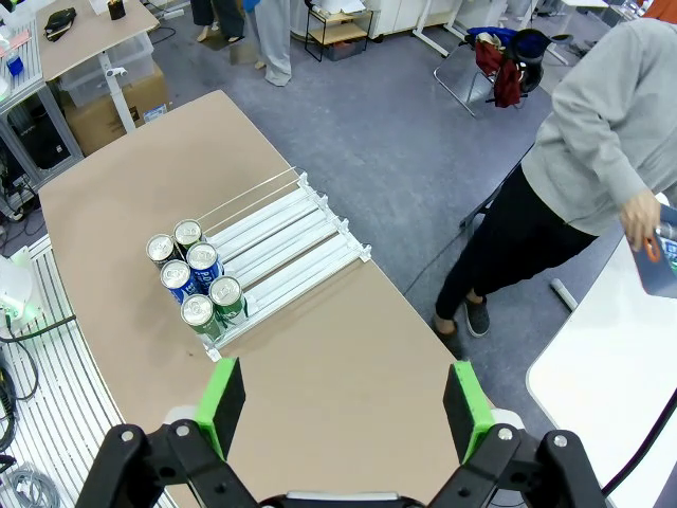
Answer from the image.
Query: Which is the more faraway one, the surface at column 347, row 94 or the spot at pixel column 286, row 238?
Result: surface at column 347, row 94
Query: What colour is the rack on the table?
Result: White.
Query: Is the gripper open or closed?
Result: It is open.
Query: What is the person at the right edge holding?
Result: It is a dark blue, flat item that looks like a pouch or folder.
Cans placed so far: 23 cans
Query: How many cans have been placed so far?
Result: 23 cans
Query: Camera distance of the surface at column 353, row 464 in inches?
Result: 24.1
